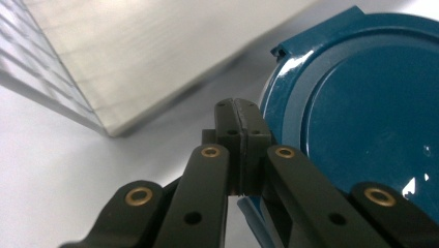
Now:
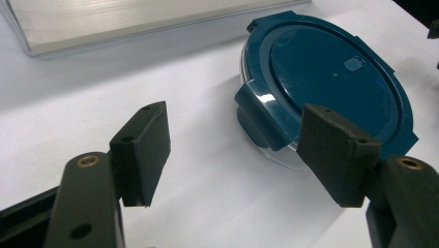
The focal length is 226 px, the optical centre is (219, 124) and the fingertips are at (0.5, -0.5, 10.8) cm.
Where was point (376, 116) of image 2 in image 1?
out of view
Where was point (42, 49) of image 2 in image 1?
[122, 129]
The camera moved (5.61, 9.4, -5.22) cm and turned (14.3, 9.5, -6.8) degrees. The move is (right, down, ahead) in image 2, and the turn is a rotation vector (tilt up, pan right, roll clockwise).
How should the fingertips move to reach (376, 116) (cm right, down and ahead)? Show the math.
Same point in image 1: out of view, so can't triangulate
Estimated depth ≈ 17.1 cm
Right of the camera = (x - centre x) * depth / focal length = (376 - 219) * 17.1 / 226 = 11.9 cm
Down from the camera = (y - centre y) * depth / focal length = (116 - 124) * 17.1 / 226 = -0.6 cm
From the fingertips = (right, down, depth) - fingertips = (11.9, -0.6, 17.1) - (0.5, -0.5, 10.8) = (11.4, -0.1, 6.3) cm
Between the fingers? no
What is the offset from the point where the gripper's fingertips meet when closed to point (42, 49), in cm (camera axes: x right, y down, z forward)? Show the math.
Same point in image 1: (122, 129)
Lens distortion: small
With the camera's turn undone = (122, 129) rotated by (-14.3, -9.5, 6.8) degrees = (66, 174)
Parallax in y = 174 - 49 = 125 px
Pixels from centre = 174 - 124 = 50 px
Depth = (focal length * move down - pixels from centre * move ahead) / parallax = (226 * 9.4 - 50 * (-5.22)) / 125 = (2124.4 - (-261)) / 125 = 2385.4 / 125 = 19.1 cm
Right of the camera ≈ -15.2 cm
Down from the camera ≈ -6.4 cm
From the fingertips = (right, down, depth) - fingertips = (-15.2, -6.4, 19.1) - (0.5, -0.5, 10.8) = (-15.7, -5.9, 8.3) cm
Between the fingers? no
